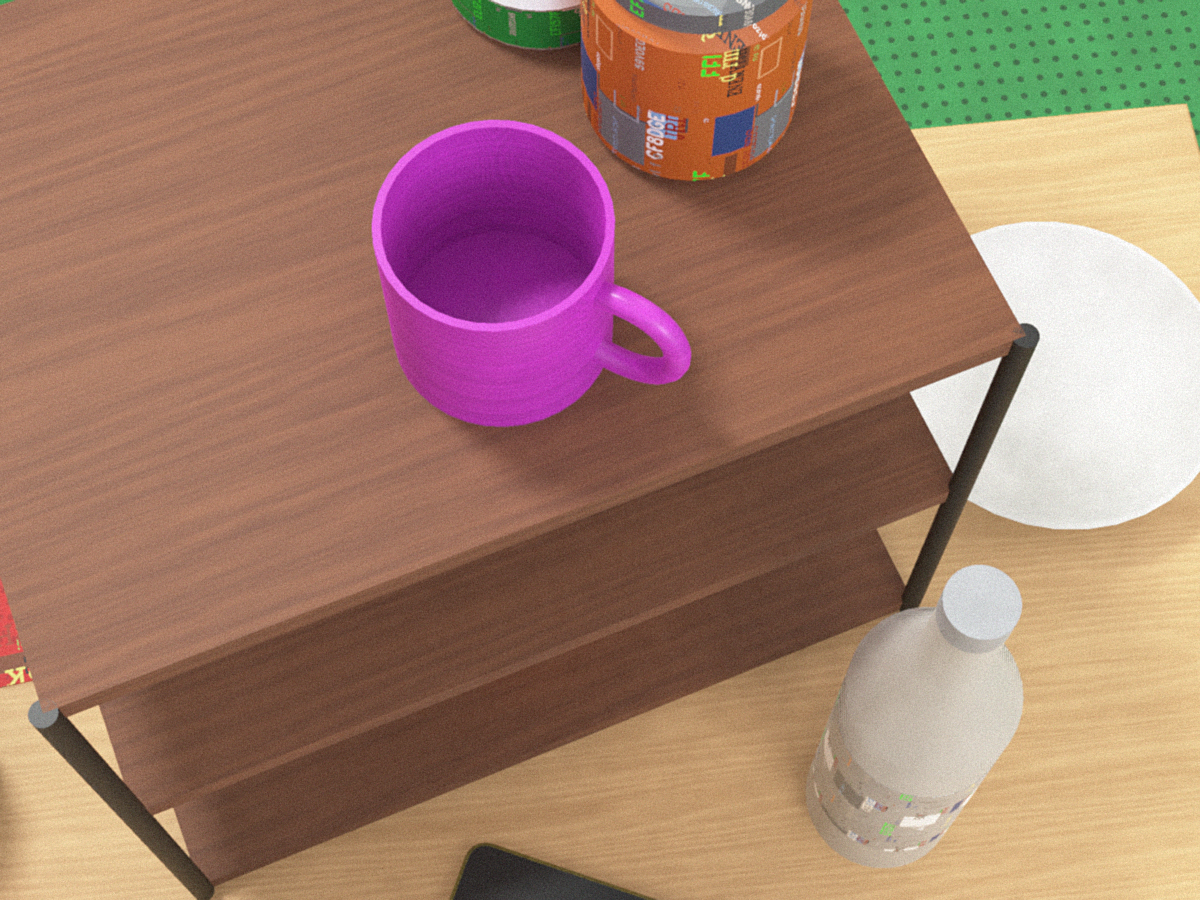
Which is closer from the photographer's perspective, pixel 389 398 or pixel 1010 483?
pixel 389 398

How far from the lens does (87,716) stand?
3.439 feet

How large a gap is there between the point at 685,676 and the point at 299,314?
0.352m

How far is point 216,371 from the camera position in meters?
0.771

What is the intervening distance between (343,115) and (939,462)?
0.317 m

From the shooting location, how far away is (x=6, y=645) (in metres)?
1.062

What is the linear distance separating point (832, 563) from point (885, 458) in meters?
0.154

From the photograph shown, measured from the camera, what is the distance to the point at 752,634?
3.451 ft

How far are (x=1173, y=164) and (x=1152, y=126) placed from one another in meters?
0.028

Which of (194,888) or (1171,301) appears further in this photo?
(1171,301)

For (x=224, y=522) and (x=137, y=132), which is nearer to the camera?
(x=224, y=522)

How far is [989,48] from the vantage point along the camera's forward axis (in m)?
2.218

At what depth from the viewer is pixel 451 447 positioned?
758 millimetres

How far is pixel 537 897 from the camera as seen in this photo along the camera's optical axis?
3.289ft

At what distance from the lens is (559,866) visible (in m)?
1.010

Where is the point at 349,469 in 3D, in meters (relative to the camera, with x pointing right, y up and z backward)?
(-0.095, -0.007, -0.755)

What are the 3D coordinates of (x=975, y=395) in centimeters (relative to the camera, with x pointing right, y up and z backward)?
(21.0, 3.0, -111.8)
